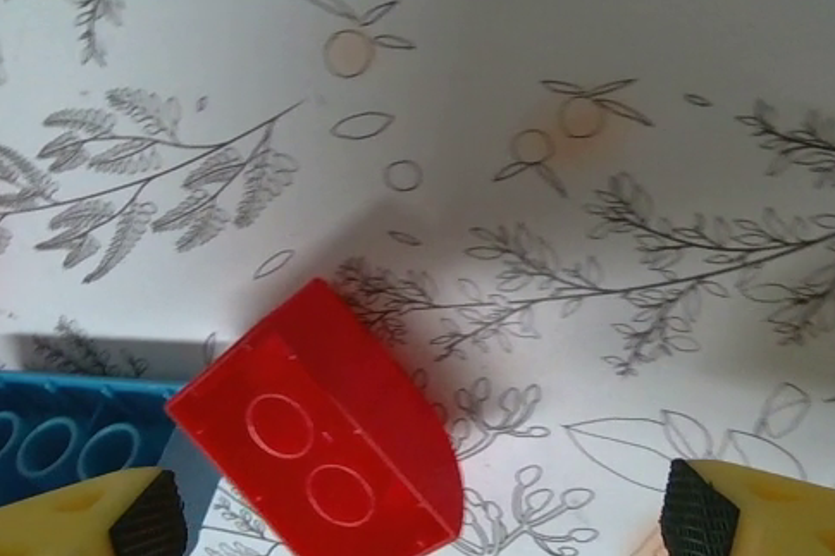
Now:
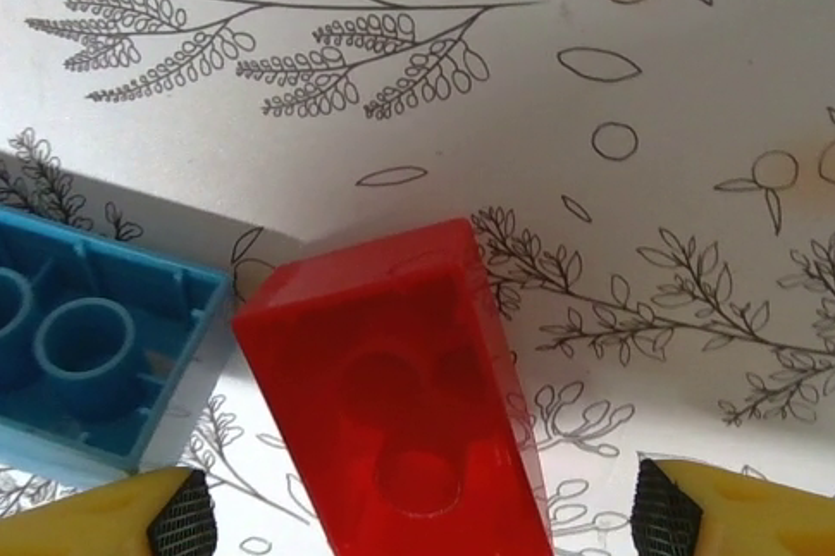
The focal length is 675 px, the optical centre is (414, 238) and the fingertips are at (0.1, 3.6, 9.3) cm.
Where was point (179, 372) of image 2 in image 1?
[166, 459]
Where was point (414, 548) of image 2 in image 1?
[361, 553]
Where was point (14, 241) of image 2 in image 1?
[68, 396]
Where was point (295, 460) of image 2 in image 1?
[252, 504]
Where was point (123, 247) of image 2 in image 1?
[127, 382]
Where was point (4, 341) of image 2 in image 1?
[60, 467]
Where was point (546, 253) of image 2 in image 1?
[402, 281]
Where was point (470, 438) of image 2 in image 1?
[357, 447]
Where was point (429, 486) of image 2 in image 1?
[349, 498]
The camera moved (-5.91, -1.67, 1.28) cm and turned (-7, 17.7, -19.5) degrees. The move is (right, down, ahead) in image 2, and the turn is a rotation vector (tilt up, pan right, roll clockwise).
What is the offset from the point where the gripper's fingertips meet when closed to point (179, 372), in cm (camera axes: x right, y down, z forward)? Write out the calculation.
In image 1: (166, 459)
Lens distortion: small
Corrected for the turn = (166, 459) rotated by (7, -17.7, 19.5) degrees = (-157, 257)
Disparity in x = -157 − 179 = -336 px
Pixels from centre = -157 − 414 = -571 px
Depth = (focal length × move right − pixels from centre × move ahead) ÷ disparity = (675 × (-5.91) − (-571) × 1.28) ÷ (-336) = (-3989.25 − (-730.88)) ÷ (-336) = -3258.37 ÷ (-336) = 9.7 cm
Right of the camera = (x − centre x) × depth ÷ focal length = (179 − 414) × 9.7 ÷ 675 = -3.4 cm
Down from the camera = (y − centre y) × depth ÷ focal length = (372 − 238) × 9.7 ÷ 675 = 1.9 cm
From the fingertips = (right, down, depth) − fingertips = (-3.4, 1.9, 9.7) − (0.1, 3.6, 9.3) = (-3.5, -1.7, 0.4) cm
Between the fingers? maybe
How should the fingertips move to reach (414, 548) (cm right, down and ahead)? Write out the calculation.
In image 1: (361, 553)
Lens distortion: small
Corrected for the turn = (361, 553) rotated by (7, -17.7, 19.5) degrees = (53, 411)
Disparity in x = 53 − 414 = -361 px
Pixels from centre = 53 − 414 = -361 px
Depth = (focal length × move right − pixels from centre × move ahead) ÷ disparity = (675 × (-5.91) − (-361) × 1.28) ÷ (-361) = (-3989.25 − (-462.08)) ÷ (-361) = -3527.17 ÷ (-361) = 9.8 cm
Right of the camera = (x − centre x) × depth ÷ focal length = (414 − 414) × 9.8 ÷ 675 = 0.0 cm
Down from the camera = (y − centre y) × depth ÷ focal length = (548 − 238) × 9.8 ÷ 675 = 4.5 cm
From the fingertips = (right, down, depth) − fingertips = (0.0, 4.5, 9.8) − (0.1, 3.6, 9.3) = (-0.1, 0.9, 0.5) cm
Between the fingers? maybe
